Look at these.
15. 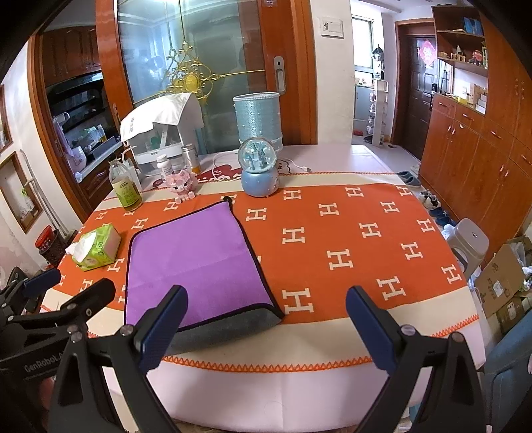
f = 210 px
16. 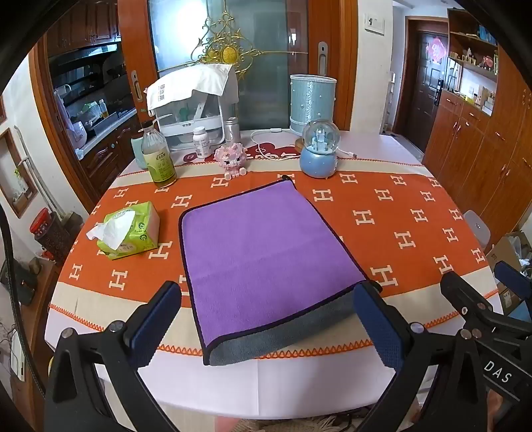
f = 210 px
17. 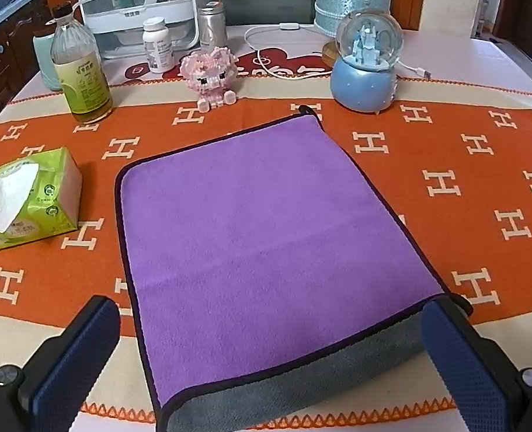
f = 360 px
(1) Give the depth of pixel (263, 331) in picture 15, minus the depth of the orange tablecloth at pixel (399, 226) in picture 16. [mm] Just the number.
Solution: -111
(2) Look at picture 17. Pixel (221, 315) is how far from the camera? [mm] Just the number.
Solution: 318
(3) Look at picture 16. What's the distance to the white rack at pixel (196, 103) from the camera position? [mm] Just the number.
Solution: 573
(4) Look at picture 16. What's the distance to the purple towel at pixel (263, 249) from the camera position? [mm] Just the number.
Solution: 372
